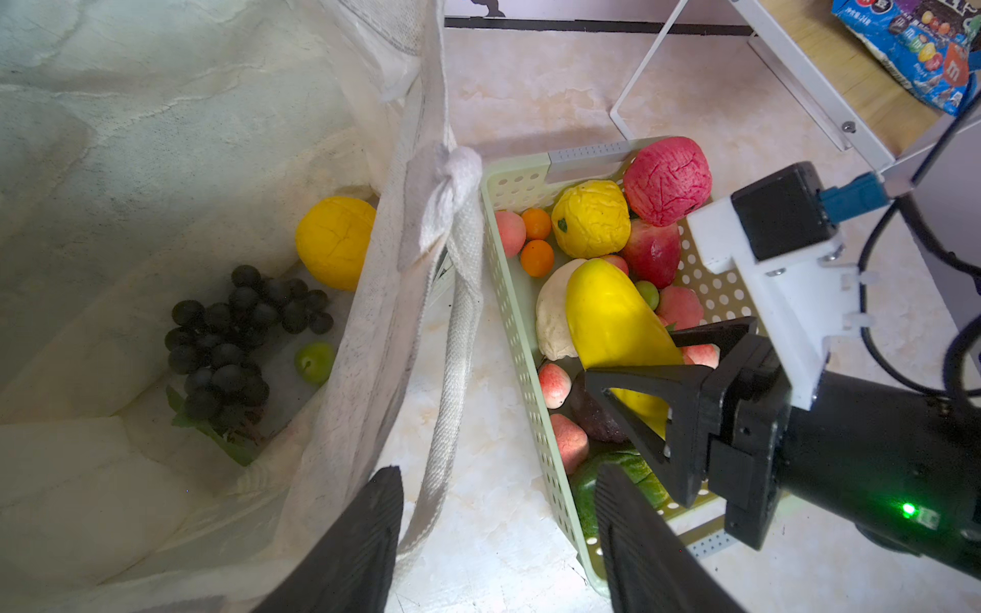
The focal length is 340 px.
- From the wrist camera's view, which side of the small green fruit at 314,363 faces away from the gripper: left or right?
- left
- Would sliding the round yellow fruit at 335,241 rightward in the image start closing the horizontal gap to the long yellow fruit at 611,318?
- yes
- If the arm reached for the image centre instead of the round yellow fruit at 335,241, which way would it be off from the round yellow fruit at 335,241, right or left?
- right
- If a tool sweeps the small green fruit at 314,363 leftward in the camera image, does the small green fruit at 314,363 get closer to the long yellow fruit at 611,318?
- no
- A curtain is raised over the photo from its bottom edge. Which of the round yellow fruit at 335,241 or the small green fruit at 314,363 gets covered first?
- the small green fruit
